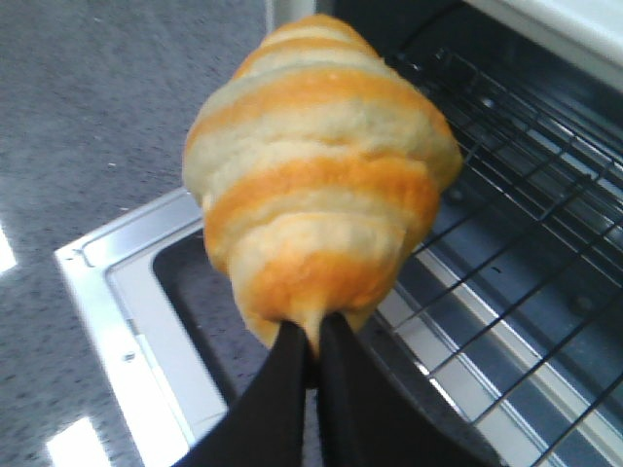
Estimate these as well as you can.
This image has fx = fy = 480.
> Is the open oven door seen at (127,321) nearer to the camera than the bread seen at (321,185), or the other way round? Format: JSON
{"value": "bread"}
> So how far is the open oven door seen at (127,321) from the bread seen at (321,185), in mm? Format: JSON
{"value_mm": 186}
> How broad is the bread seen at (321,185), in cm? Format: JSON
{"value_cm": 6.7}
